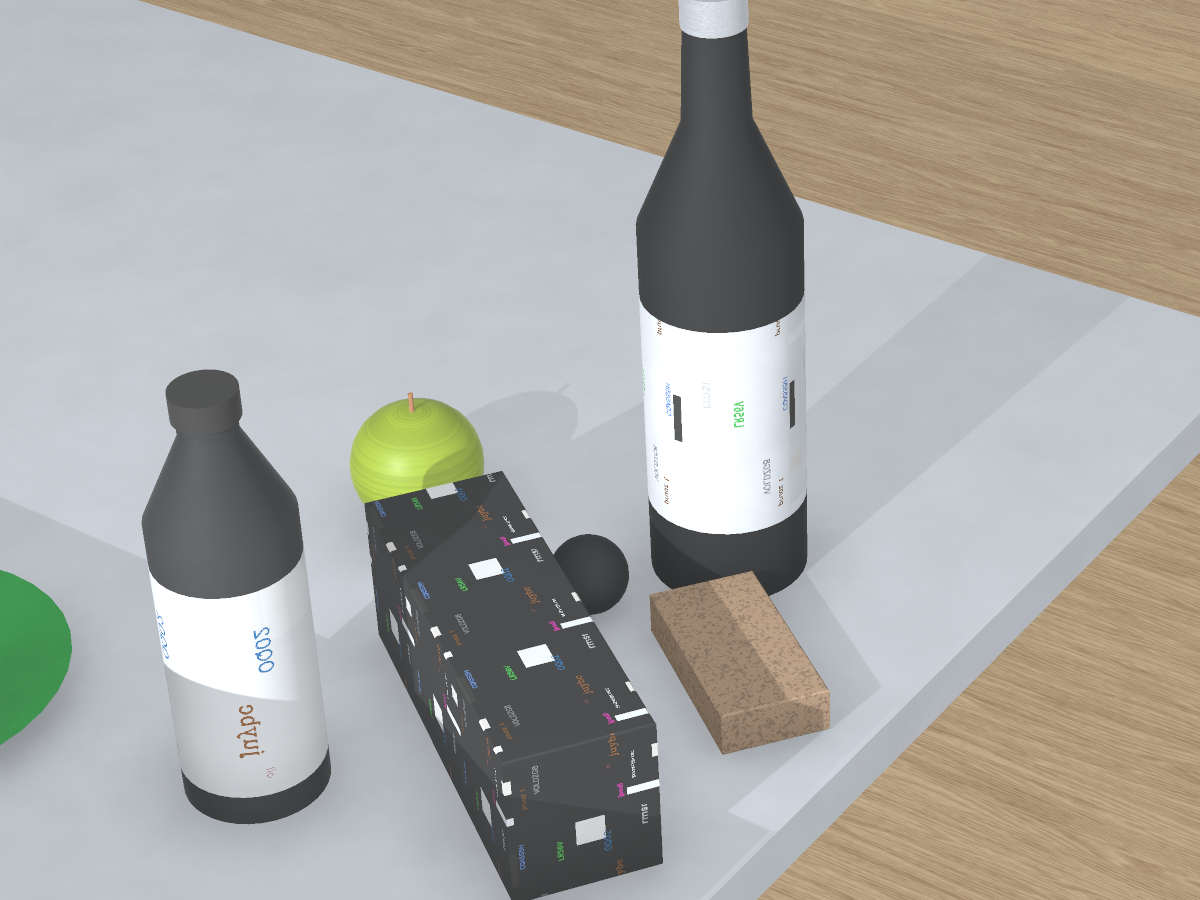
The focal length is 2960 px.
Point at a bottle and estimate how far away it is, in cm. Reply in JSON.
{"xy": [234, 614], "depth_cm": 122.7}
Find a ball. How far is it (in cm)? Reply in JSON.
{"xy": [594, 570], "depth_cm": 138.1}
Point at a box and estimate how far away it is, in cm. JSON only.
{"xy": [515, 687], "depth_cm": 123.6}
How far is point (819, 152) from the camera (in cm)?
327.5
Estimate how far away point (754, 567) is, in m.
1.399
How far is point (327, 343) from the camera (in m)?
1.627
